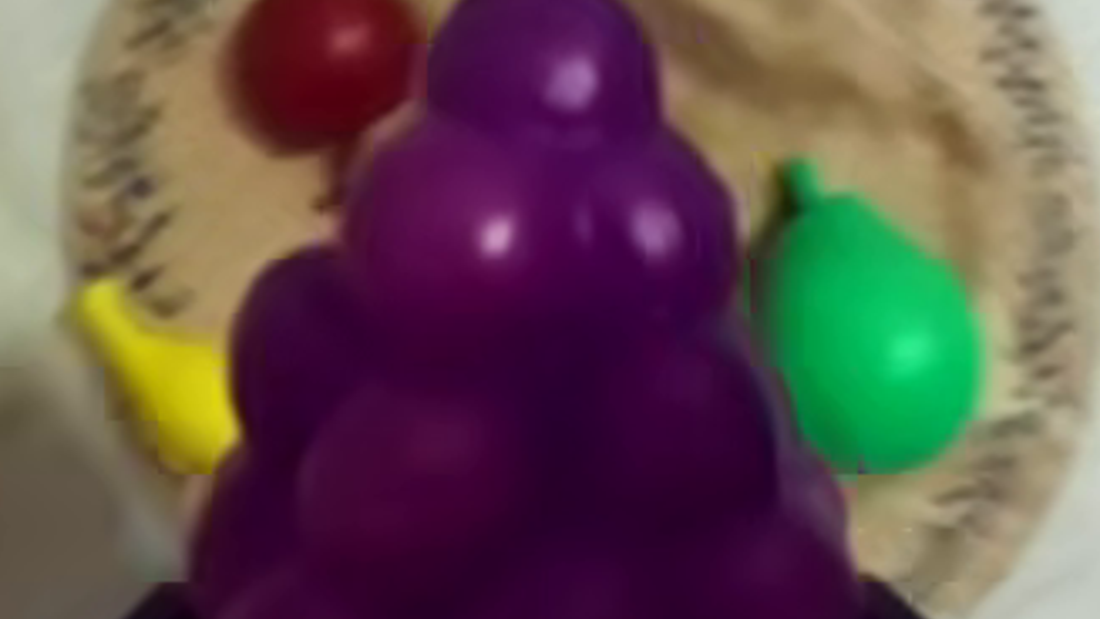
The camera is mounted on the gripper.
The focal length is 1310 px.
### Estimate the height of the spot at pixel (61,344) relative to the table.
0 mm.

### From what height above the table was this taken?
363 mm.

